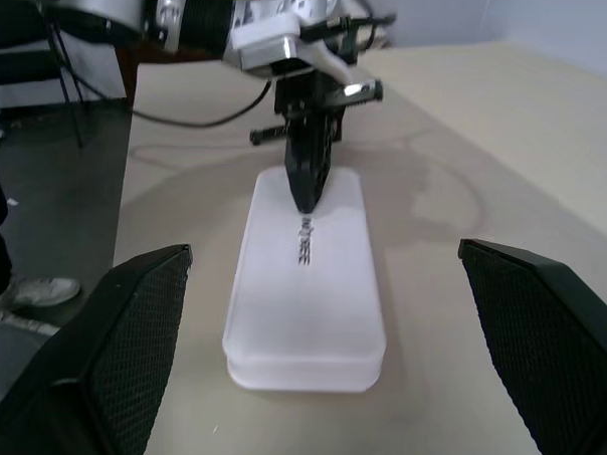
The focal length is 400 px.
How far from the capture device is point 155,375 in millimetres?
75

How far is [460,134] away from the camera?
46.2 centimetres

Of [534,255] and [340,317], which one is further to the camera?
[340,317]

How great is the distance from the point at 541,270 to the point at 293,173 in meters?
0.23

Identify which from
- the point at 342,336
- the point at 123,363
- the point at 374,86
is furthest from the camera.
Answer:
the point at 374,86

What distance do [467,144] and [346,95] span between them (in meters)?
0.21

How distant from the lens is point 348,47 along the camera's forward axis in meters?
0.32

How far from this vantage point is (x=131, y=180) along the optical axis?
1.237 ft

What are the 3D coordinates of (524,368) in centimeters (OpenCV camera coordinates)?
(4.1, 2.6, 7.5)

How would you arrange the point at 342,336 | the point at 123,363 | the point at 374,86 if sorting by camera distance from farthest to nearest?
the point at 374,86, the point at 342,336, the point at 123,363

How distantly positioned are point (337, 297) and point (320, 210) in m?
0.09

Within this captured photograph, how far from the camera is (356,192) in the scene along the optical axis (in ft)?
1.05

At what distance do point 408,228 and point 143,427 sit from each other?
0.28m

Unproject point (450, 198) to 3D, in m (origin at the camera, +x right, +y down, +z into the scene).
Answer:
(0.132, -0.026, 0.359)

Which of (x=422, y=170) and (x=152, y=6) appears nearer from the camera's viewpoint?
(x=152, y=6)

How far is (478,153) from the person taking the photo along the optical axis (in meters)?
0.43

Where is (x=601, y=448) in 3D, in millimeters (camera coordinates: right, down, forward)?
(46, 34, 62)

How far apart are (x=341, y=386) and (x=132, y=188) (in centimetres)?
26.8

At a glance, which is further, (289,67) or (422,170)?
(422,170)

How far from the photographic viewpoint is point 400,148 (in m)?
0.43

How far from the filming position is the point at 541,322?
71 mm

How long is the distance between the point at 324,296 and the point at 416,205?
0.16 metres

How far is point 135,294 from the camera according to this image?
6.8cm
